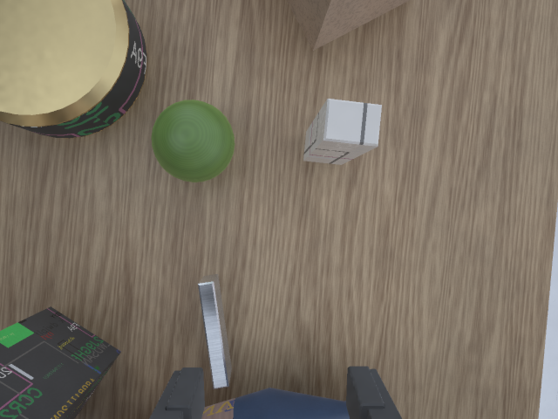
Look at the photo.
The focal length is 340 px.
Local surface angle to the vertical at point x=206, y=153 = 54 deg
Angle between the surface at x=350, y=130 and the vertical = 90 deg
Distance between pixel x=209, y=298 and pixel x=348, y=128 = 104 millimeters
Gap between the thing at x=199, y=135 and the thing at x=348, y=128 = 37 millimeters
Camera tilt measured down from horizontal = 86 deg
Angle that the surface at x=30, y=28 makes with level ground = 0 deg
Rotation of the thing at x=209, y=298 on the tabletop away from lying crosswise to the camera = 82 deg
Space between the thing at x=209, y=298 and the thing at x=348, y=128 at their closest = 79 millimeters
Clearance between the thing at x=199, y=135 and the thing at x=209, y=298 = 50 millimeters
